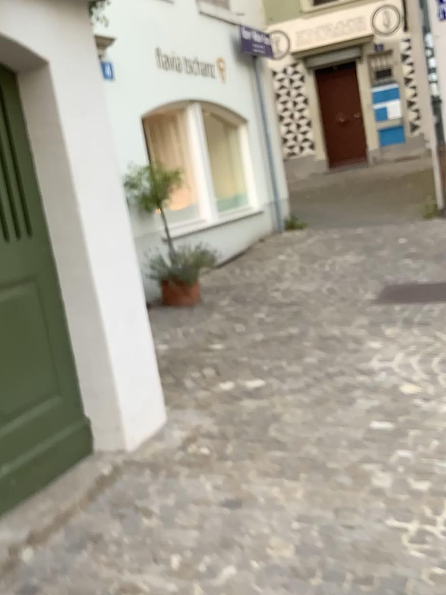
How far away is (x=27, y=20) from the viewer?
3.51m

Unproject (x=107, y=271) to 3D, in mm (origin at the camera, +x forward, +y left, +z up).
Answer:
(3855, 542, 122)

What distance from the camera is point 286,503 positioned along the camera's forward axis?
317 cm

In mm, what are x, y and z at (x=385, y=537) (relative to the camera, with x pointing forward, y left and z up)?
(2824, -565, -835)

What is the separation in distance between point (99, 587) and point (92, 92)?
91.3 inches

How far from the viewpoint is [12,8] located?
11.2ft

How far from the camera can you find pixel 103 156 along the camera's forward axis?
3.94 m

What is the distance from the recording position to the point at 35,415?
3.57 metres

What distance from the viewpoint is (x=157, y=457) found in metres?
3.79

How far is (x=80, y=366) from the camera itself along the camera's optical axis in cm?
383

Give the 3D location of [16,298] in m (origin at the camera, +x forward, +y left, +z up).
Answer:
(3.55, 0.90, 0.00)

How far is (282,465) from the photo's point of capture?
3555mm

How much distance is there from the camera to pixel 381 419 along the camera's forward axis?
4.01 meters
